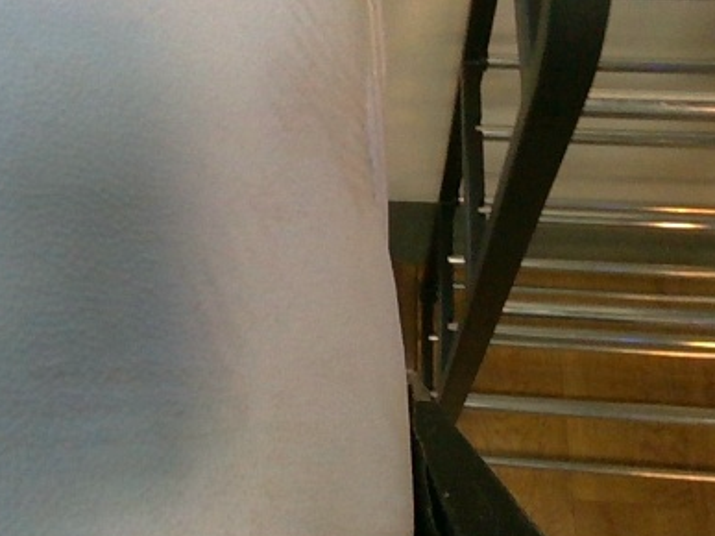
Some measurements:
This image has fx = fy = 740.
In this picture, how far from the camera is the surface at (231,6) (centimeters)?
6.7 cm
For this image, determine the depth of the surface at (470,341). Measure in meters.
0.409 m
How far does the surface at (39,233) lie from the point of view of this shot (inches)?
2.4 in
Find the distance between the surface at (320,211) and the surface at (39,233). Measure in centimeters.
2.6 cm
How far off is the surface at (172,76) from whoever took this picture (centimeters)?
6.5 cm
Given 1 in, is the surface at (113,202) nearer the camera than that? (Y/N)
N
